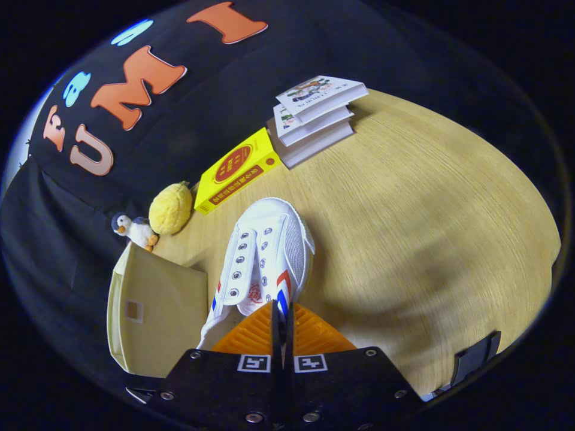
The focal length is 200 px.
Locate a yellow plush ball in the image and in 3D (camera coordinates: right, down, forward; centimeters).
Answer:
(171,208), at (-33.8, -2.8, 50.2)

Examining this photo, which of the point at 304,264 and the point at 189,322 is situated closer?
the point at 304,264

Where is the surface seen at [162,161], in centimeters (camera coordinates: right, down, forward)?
(-55.4, -28.4, 71.8)

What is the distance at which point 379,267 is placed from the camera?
18.3 cm

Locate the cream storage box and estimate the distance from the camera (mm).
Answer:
[156,311], 209 mm

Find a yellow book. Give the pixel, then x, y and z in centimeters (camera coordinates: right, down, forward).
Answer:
[235,170], at (-12.5, -12.6, 45.7)

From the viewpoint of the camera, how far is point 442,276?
0.441 feet

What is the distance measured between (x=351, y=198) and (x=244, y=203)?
243 mm

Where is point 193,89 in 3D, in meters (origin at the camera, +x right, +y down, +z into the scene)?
(-0.323, -0.517, 0.495)

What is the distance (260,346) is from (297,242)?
101mm

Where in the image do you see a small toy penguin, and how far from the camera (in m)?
[133,230], 0.615 m

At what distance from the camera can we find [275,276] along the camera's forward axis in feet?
0.46

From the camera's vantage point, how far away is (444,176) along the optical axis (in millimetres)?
188

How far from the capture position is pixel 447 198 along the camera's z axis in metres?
0.17

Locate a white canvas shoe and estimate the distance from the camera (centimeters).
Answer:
[267, 257], 15.6 centimeters

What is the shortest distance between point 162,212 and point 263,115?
1.663 ft

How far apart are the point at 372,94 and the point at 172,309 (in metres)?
0.73

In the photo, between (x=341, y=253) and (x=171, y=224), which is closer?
(x=341, y=253)

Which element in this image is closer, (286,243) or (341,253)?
(286,243)

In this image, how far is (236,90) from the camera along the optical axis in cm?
53.3

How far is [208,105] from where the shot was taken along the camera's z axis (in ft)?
1.84

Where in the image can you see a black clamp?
(475,358)

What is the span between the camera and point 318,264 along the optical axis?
231 millimetres
